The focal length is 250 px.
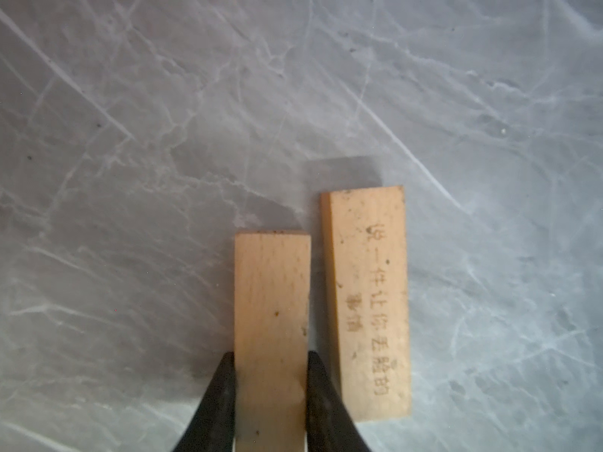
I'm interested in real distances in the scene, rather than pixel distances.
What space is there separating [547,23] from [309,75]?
0.298 ft

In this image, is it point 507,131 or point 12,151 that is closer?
point 12,151

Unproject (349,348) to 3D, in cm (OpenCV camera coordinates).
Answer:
(1.5, 3.8, 8.8)

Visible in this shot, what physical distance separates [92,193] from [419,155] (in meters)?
0.122

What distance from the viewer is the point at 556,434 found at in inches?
4.84

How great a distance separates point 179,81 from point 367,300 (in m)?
0.096

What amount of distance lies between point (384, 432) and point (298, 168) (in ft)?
0.351

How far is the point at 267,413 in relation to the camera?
8.2 cm

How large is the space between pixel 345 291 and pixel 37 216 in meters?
0.112

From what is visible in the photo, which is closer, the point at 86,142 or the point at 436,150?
the point at 86,142

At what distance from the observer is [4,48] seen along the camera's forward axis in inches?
2.94

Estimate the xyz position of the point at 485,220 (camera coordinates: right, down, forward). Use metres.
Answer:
(0.070, -0.002, 0.108)

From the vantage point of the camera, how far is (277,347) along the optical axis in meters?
0.082

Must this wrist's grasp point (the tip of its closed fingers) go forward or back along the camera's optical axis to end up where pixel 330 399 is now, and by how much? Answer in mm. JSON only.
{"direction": "back", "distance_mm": 22}

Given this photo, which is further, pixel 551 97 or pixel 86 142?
pixel 551 97

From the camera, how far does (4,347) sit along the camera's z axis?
0.083m

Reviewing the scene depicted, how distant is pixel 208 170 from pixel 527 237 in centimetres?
12.6

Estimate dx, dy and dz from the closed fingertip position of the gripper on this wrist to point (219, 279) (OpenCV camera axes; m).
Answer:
(-0.019, -0.030, 0.000)

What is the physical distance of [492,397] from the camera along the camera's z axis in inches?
4.59

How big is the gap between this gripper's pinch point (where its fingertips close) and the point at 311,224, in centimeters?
5.2

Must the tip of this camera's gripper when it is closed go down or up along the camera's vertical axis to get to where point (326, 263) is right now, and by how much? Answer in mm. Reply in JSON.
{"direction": "up", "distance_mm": 37}

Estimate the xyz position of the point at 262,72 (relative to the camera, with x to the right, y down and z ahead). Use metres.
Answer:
(-0.015, -0.052, 0.090)

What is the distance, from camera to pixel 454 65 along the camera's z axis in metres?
0.101

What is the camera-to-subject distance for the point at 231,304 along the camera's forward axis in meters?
0.096

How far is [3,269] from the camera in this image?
3.19 inches
